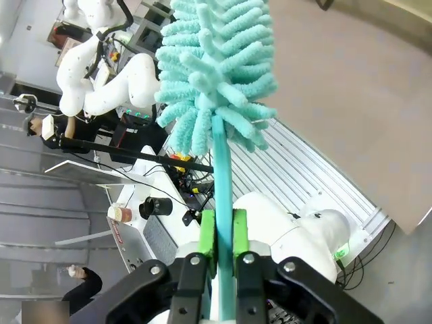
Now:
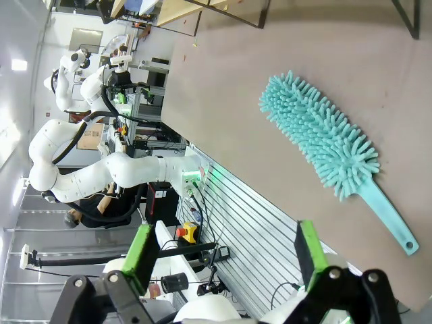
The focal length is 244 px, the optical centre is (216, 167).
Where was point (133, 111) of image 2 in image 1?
[131, 41]
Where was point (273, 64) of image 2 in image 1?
[328, 38]
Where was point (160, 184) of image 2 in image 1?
[134, 120]
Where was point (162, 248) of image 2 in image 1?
[148, 171]
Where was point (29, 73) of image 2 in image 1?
out of view
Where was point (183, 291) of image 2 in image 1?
[161, 217]
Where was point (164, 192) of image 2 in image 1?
[135, 129]
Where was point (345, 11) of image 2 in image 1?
[395, 27]
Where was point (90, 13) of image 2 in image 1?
out of view
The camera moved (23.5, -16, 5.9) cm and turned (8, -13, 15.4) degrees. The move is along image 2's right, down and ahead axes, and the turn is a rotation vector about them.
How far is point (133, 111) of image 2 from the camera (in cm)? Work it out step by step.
In image 1: (131, 41)
Lens distortion: too large to triangulate
Estimated depth ~ 221.1 cm
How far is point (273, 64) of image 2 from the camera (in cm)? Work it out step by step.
In image 1: (328, 38)
Lens distortion: too large to triangulate
Estimated depth ~ 53.2 cm
